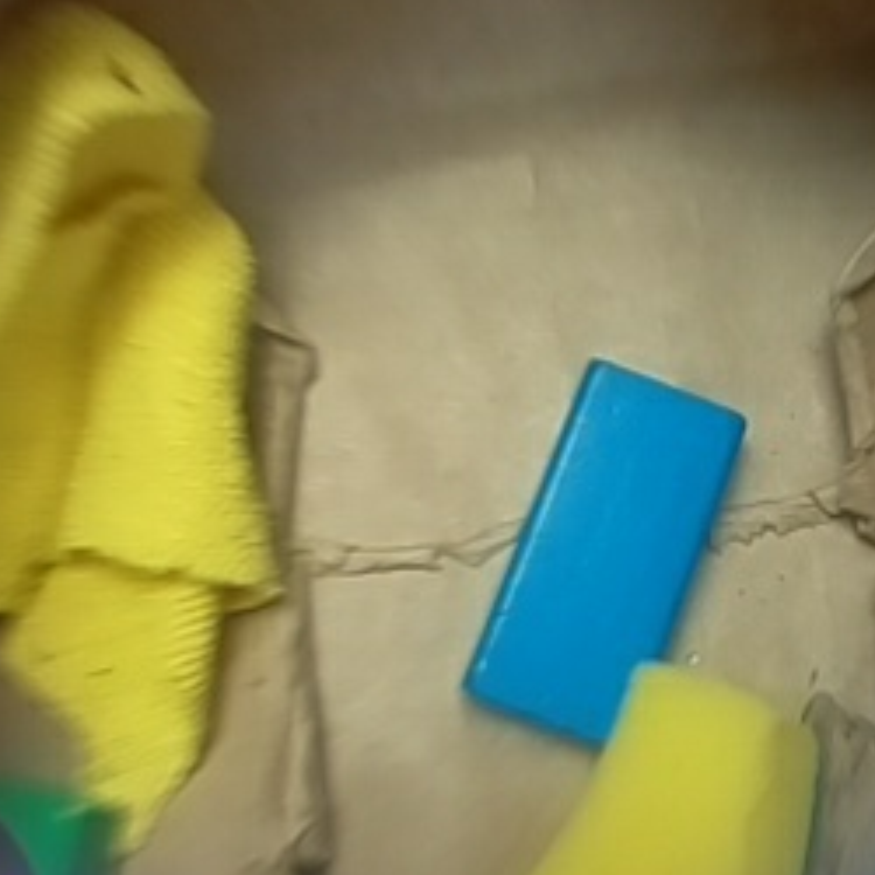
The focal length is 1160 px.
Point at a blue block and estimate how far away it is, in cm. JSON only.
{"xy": [631, 491], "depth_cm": 19.5}
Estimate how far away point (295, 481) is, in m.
0.211
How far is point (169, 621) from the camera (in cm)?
19.2
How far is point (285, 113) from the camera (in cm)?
21.3
